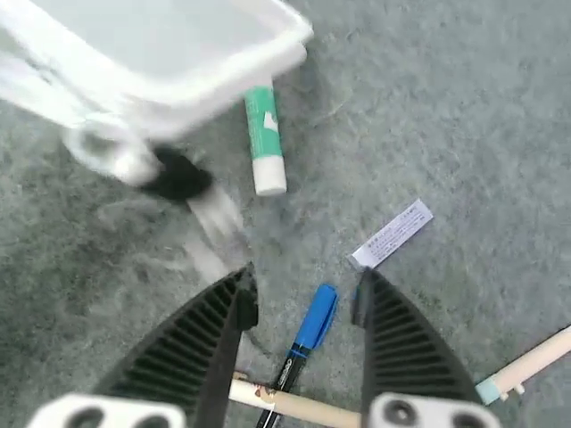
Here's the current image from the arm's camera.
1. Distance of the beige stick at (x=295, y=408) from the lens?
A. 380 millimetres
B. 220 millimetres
B. 220 millimetres
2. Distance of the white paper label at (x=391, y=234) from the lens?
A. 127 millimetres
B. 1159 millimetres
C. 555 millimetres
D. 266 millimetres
D. 266 millimetres
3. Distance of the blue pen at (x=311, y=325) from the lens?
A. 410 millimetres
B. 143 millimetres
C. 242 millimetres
C. 242 millimetres
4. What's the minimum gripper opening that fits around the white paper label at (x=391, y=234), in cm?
1.6 centimetres.
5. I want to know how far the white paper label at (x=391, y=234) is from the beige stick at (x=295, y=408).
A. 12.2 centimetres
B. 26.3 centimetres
A. 12.2 centimetres
